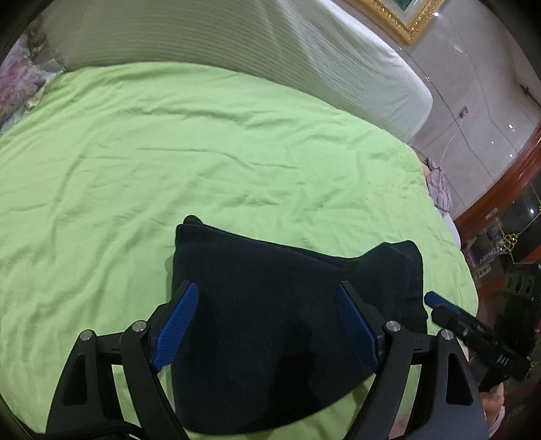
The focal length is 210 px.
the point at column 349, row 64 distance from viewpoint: 41.8 cm
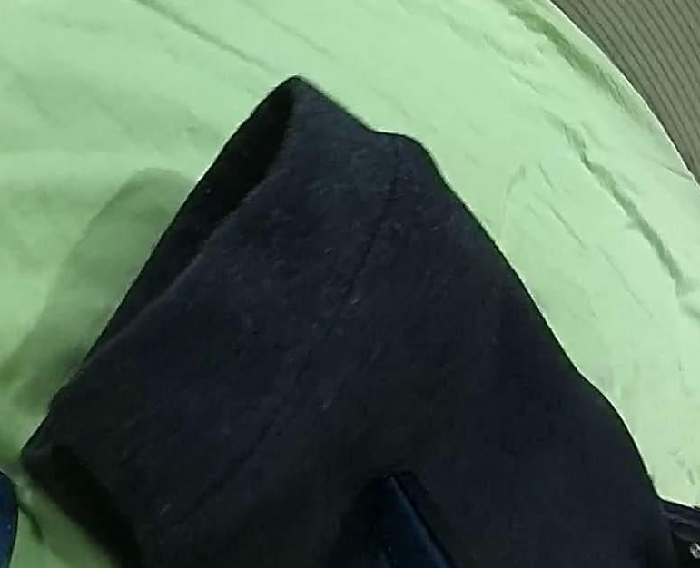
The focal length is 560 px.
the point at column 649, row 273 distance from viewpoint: 45.3 cm
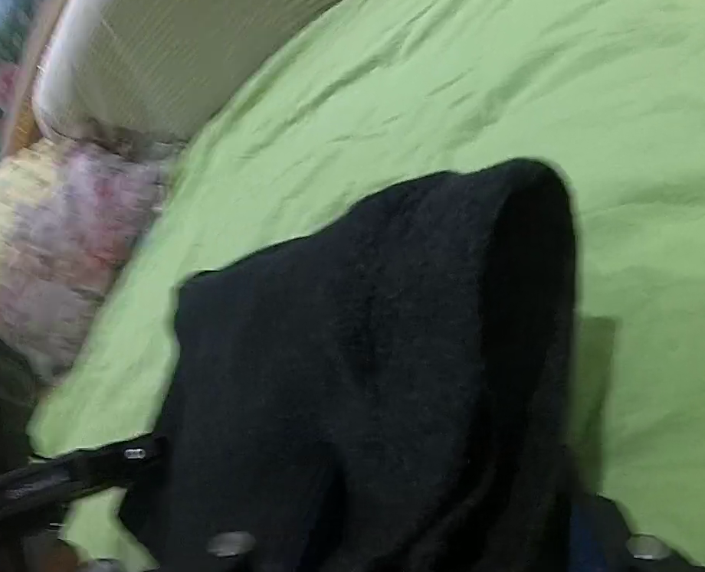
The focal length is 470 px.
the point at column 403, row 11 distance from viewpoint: 37.4 cm
